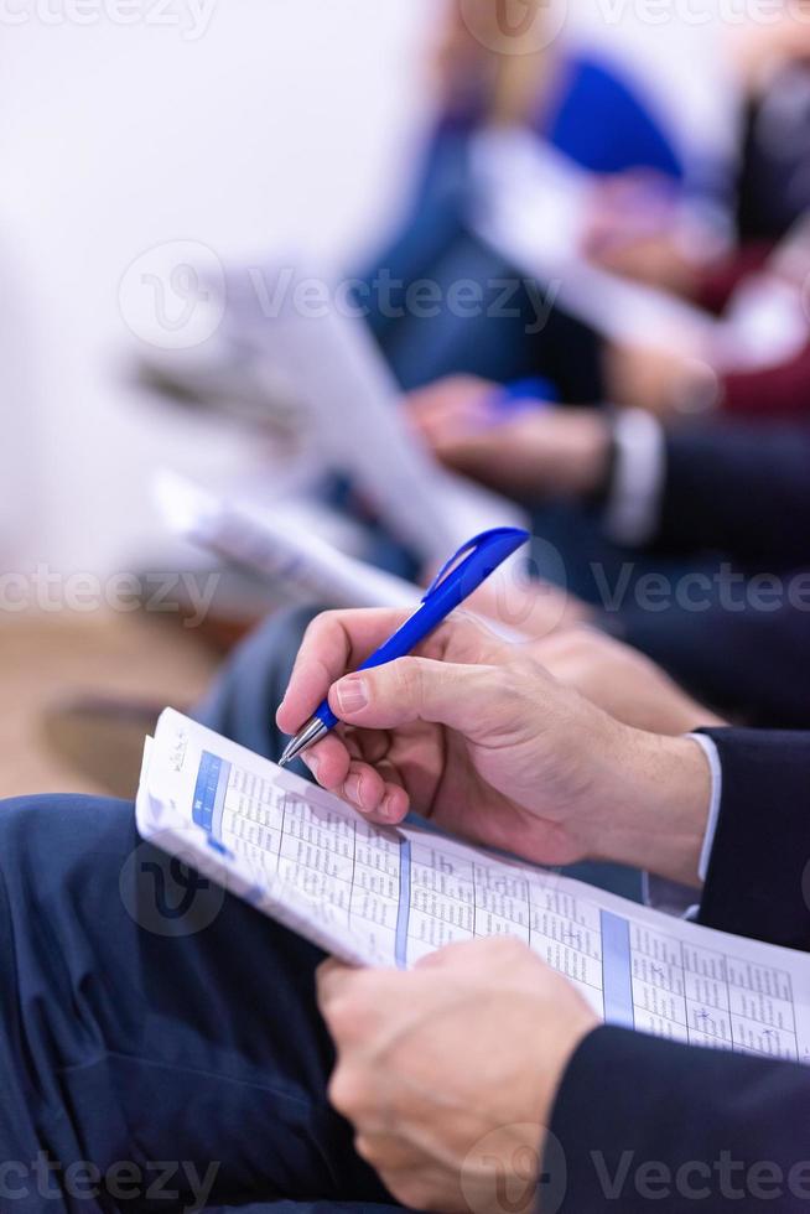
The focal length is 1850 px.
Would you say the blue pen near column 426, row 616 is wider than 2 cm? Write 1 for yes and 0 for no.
0
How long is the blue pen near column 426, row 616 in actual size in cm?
About 12.3 cm.
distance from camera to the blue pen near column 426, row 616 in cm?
I'd say 68.0 cm.
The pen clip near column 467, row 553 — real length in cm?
I'd guess 4.2 cm.
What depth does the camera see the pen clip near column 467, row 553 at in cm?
69.4 cm, roughly.
